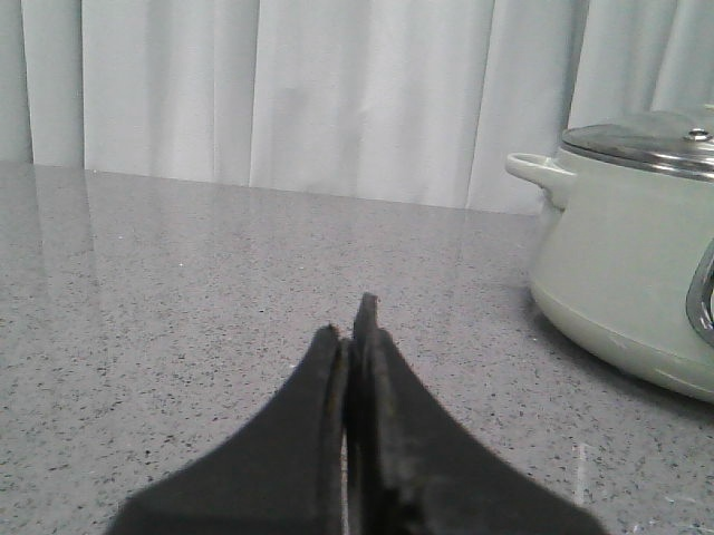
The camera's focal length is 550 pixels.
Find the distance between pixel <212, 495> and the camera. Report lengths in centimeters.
5.7 cm
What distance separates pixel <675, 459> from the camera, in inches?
10.6 in
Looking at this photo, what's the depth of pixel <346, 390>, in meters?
0.107 m
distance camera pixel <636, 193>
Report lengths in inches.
12.1 in
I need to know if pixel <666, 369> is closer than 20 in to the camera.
yes
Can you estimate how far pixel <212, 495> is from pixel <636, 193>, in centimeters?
30.6 cm
